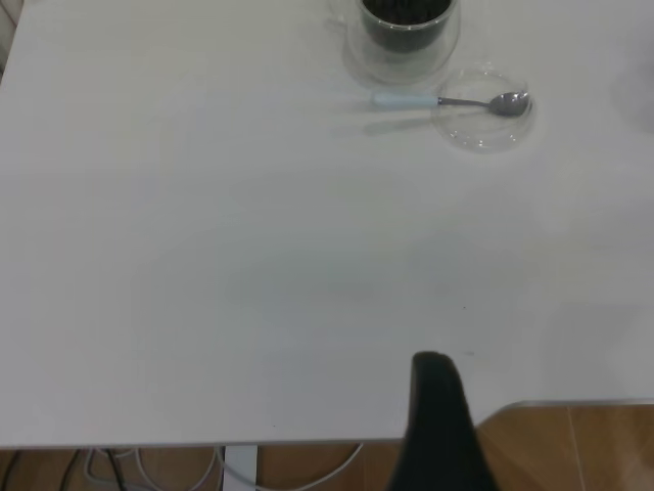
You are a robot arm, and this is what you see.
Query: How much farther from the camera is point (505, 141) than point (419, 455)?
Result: roughly 0.460 m
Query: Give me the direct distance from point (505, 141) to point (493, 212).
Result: roughly 0.072 m
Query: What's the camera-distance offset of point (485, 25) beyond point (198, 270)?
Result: roughly 0.104 m
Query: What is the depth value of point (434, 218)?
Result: roughly 0.521 m
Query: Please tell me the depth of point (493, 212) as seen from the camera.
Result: roughly 0.522 m
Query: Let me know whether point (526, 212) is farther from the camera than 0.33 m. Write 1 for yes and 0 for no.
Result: 1
